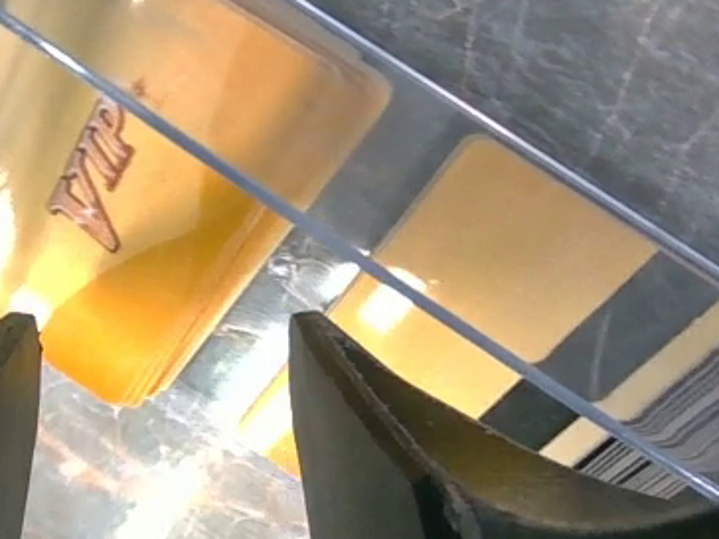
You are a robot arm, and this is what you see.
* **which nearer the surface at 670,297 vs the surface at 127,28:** the surface at 127,28
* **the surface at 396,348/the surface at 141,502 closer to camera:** the surface at 396,348
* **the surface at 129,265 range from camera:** 15.6 centimetres
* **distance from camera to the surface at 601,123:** 14.8 centimetres
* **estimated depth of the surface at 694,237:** 15.6 centimetres
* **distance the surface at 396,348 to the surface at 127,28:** 8.1 centimetres
